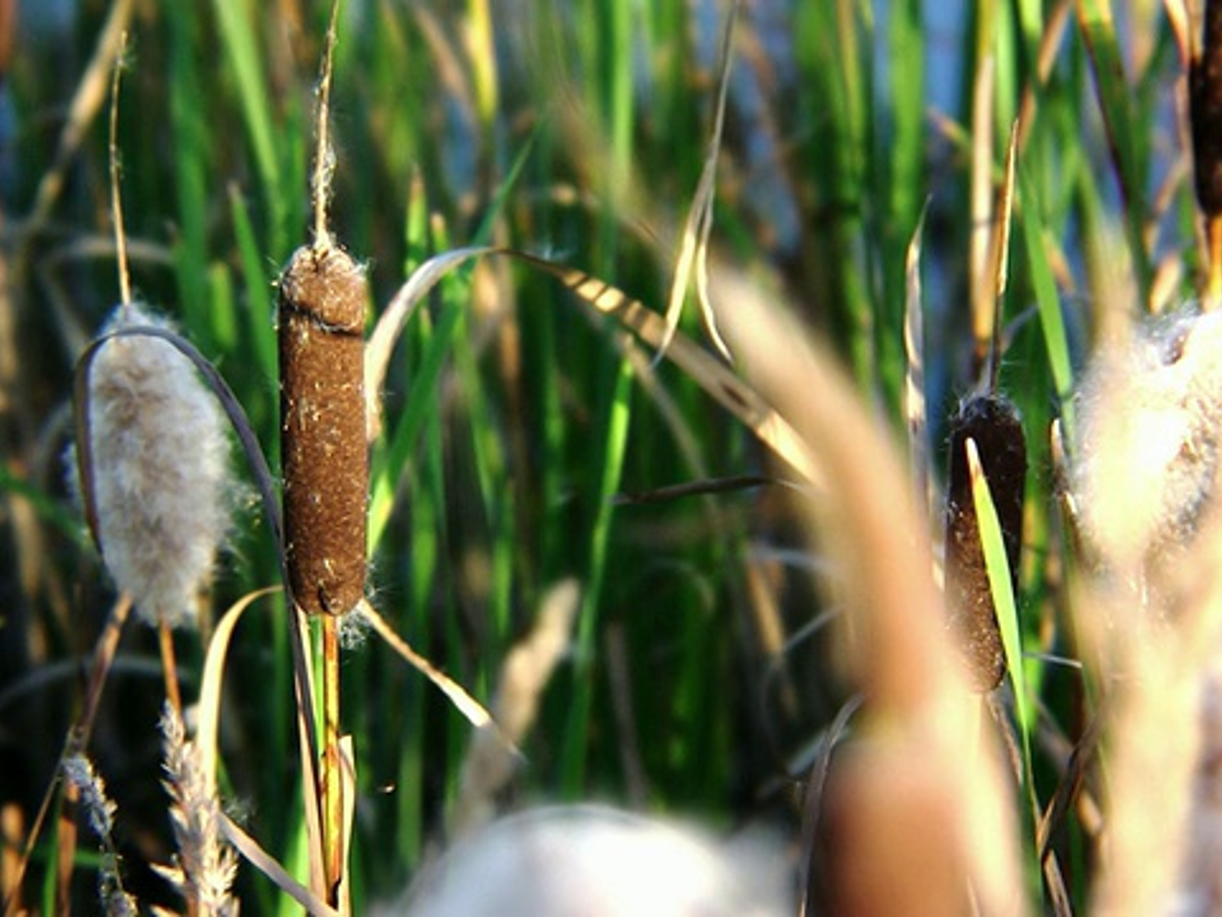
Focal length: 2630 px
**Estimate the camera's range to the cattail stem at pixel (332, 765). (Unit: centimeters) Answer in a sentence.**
The cattail stem at pixel (332, 765) lies at roughly 83.4 centimeters from the camera.

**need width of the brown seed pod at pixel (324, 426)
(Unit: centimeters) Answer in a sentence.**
The physical width of the brown seed pod at pixel (324, 426) comes out to 2.4 centimeters.

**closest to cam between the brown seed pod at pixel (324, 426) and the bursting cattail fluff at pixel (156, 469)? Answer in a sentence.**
Measured from the camera, the closer of the brown seed pod at pixel (324, 426) and the bursting cattail fluff at pixel (156, 469) is the brown seed pod.

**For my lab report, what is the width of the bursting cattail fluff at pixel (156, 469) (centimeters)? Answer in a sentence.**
For the bursting cattail fluff at pixel (156, 469), the width is 4.8 centimeters.

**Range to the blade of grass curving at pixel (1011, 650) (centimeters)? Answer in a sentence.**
Looking through the camera, the blade of grass curving at pixel (1011, 650) is about 82.9 centimeters away.

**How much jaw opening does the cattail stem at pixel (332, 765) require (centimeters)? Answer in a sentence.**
Edge to edge, the cattail stem at pixel (332, 765) spans 0.6 centimeters.

